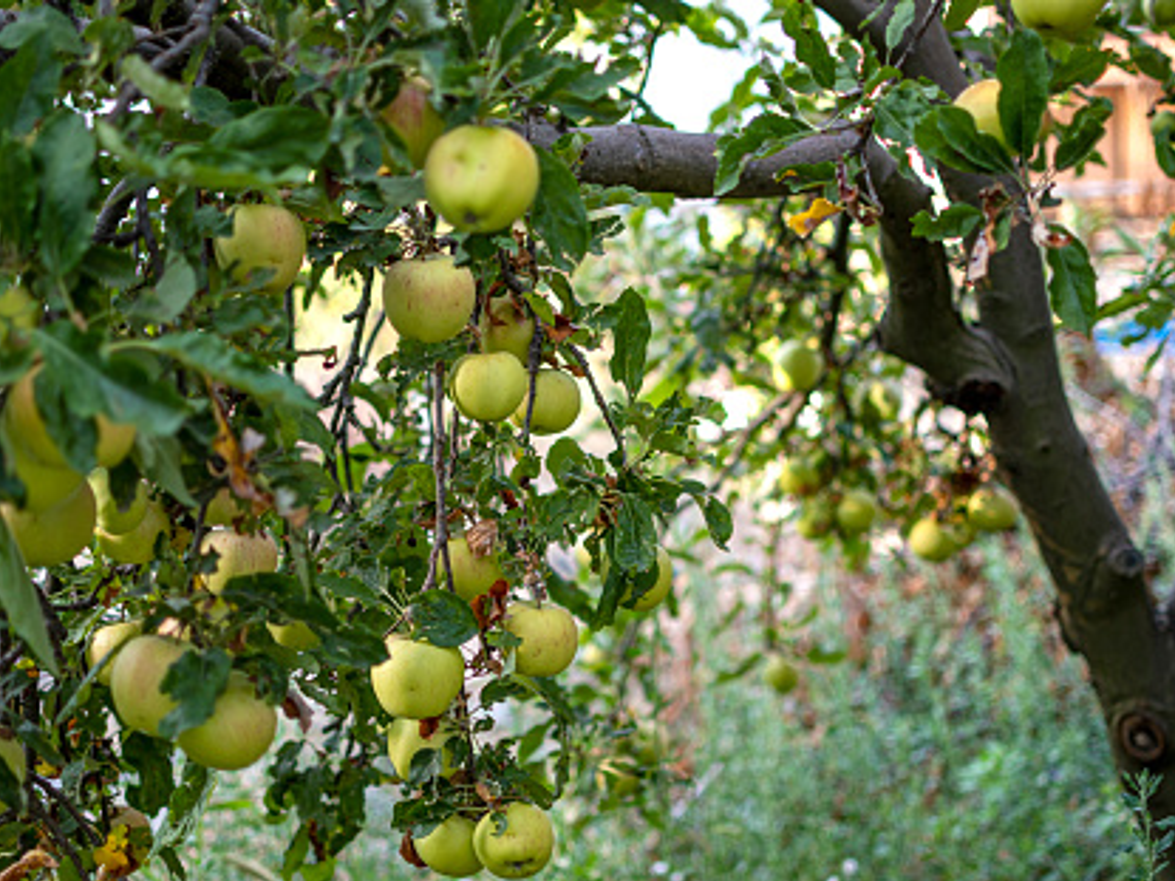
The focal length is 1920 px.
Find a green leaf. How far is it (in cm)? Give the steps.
Position in the image: (1023, 89)
Edges: (1020, 154), (1026, 29)
Size in the image = √((1026 − 1020)² + (154 − 29)²) = 125 px
Actual size ≈ 8.5 cm
Distance from the camera = focal length × actual size ÷ size in the image = 1920 × 8.5 ÷ 125 = 130.6 cm
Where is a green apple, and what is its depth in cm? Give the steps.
Position in the image: (482, 177)
Edges: (423, 179), (539, 174)
Size in the image = √((539 − 423)² + (179 − 174)²) = 116 px
Actual size ≈ 6.7 cm
Distance from the camera = focal length × actual size ÷ size in the image = 1920 × 6.7 ÷ 116 = 110.9 cm
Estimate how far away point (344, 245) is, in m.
1.309
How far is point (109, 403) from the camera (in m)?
0.961
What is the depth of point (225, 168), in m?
1.014
